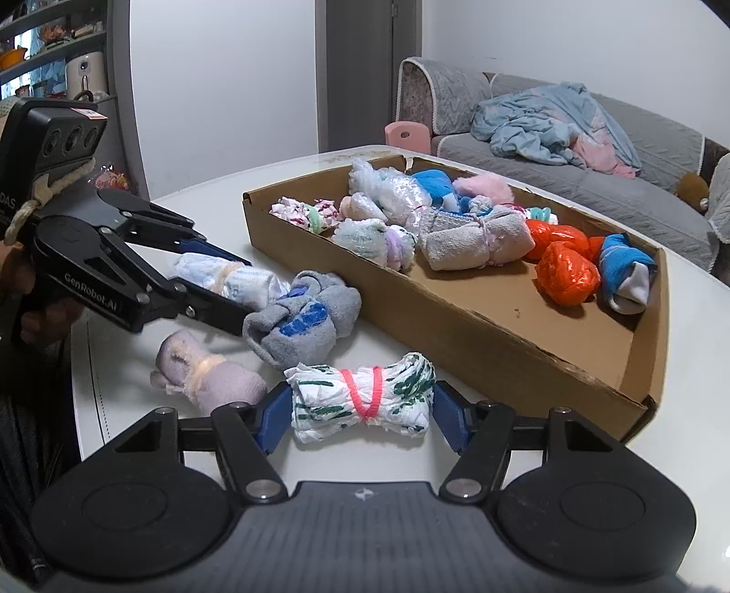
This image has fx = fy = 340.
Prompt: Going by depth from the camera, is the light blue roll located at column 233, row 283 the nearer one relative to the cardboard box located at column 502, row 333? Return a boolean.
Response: False

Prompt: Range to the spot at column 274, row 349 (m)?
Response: Its depth is about 0.156 m.

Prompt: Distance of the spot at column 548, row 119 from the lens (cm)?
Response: 105.9 cm or so.

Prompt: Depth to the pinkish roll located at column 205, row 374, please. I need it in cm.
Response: It's roughly 14.0 cm from the lens.

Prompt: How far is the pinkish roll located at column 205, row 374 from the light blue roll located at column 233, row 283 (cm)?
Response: It comes to 6.6 cm.

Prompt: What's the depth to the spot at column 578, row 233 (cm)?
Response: It's about 24.7 cm away.

